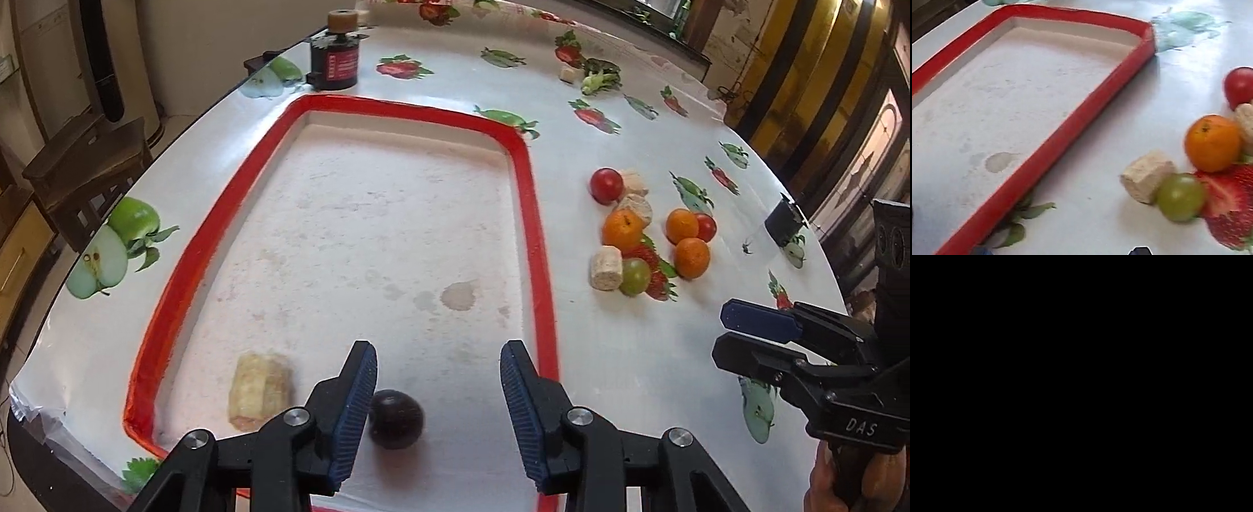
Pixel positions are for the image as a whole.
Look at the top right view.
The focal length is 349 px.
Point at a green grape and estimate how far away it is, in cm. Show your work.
Pixel: (1181, 197)
Endpoints: (1170, 220), (1191, 174)
Size in pixels = √((1191 - 1170)² + (220 - 174)²) = 51 px
True size ≈ 2.8 cm
Distance = focal length × true size / size in pixels = 349 × 2.8 / 51 = 19.2 cm
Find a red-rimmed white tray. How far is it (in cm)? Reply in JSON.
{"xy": [1095, 93], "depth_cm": 23.6}
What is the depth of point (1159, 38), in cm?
31.2
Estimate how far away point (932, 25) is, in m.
1.438
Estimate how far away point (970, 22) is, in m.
0.433
